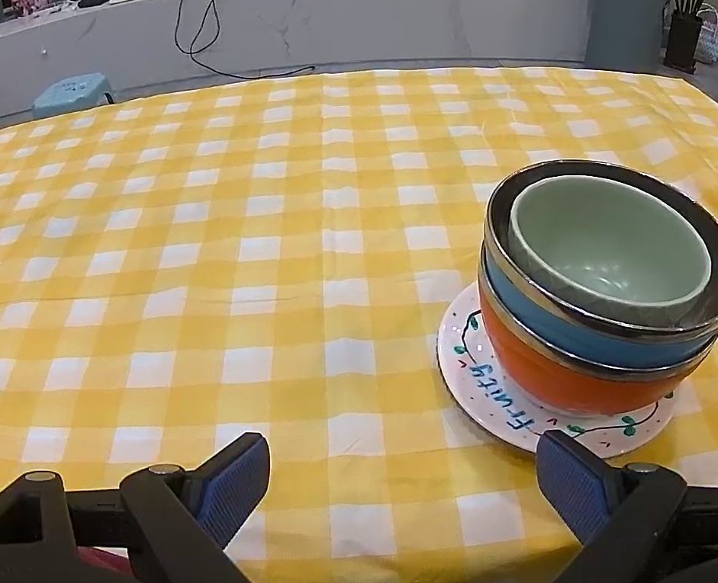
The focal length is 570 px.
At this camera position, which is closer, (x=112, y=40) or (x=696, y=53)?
(x=112, y=40)

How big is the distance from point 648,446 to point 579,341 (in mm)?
120

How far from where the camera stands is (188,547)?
2.81 inches

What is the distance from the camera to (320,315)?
378mm

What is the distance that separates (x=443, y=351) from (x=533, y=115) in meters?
0.382

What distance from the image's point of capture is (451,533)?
10.35 inches

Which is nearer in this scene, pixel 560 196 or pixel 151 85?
pixel 560 196

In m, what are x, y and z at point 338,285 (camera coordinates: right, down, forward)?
(-0.014, -0.004, 0.398)

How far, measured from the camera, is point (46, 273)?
0.425 m

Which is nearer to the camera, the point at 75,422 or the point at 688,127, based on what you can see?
the point at 75,422

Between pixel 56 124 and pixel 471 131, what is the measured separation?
521 millimetres

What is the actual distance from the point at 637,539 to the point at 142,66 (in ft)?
6.514

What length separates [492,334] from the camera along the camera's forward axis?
268 millimetres

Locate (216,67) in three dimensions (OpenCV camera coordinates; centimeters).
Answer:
(-48.4, -74.6, 176.1)

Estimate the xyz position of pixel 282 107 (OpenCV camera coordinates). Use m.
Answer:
(-0.088, -0.208, 0.617)

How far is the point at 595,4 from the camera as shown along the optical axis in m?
1.615

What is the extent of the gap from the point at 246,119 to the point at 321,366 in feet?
1.195

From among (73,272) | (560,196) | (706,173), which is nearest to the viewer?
(560,196)

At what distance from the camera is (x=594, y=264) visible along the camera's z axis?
270 mm

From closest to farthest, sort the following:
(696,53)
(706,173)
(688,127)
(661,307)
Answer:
(661,307) → (706,173) → (688,127) → (696,53)

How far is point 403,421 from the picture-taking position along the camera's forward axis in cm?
31.4

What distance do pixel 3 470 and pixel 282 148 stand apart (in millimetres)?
385

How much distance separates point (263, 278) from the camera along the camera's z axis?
40.7 cm
